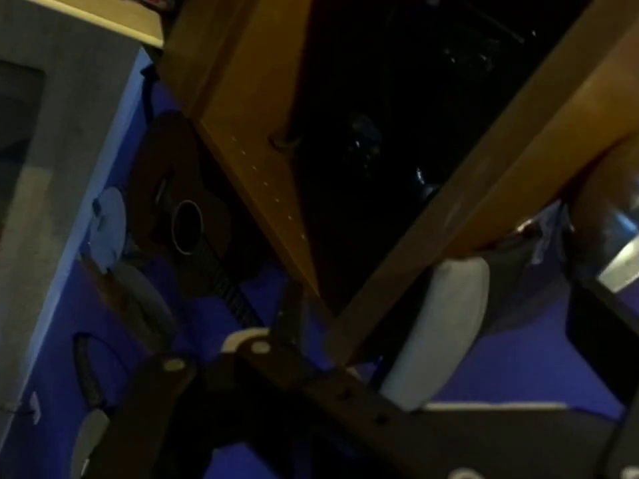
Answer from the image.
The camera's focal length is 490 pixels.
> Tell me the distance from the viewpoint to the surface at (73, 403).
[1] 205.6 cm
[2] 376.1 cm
[1] 205.6 cm
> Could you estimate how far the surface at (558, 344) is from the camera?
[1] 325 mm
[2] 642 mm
[2] 642 mm
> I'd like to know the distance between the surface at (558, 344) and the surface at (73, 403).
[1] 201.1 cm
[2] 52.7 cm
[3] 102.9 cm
[1] 201.1 cm
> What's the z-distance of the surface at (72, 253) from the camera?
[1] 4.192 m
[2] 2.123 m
[2] 2.123 m
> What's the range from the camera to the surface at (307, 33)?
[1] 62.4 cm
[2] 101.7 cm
[1] 62.4 cm
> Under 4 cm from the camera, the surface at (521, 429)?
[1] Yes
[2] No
[2] No
